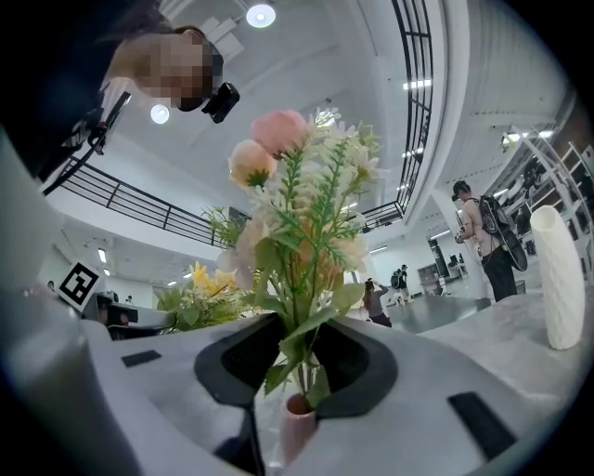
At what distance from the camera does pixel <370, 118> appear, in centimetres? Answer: Roughly 346.5 cm
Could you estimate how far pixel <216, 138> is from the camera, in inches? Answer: Roughly 141.1 in
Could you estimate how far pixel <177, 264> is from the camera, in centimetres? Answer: Roughly 374.0 cm
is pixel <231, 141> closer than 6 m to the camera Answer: Yes
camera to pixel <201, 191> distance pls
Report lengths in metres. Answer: Roughly 4.375 m
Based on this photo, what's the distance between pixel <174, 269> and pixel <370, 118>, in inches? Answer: Roughly 336.9 in
